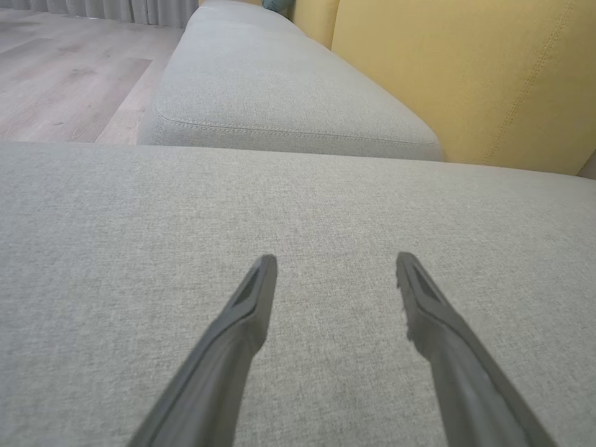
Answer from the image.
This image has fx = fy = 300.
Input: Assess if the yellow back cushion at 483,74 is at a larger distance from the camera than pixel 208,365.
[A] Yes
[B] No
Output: A
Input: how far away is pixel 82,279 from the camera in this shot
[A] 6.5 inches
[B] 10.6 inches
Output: A
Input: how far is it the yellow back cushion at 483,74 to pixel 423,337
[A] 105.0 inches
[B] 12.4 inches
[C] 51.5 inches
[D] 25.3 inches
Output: D
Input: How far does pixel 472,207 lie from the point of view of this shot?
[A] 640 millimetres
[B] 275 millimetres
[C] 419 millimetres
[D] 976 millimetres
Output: B
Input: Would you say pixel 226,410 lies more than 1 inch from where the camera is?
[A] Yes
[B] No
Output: A
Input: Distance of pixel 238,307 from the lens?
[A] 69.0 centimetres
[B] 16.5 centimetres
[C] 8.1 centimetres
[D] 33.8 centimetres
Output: C
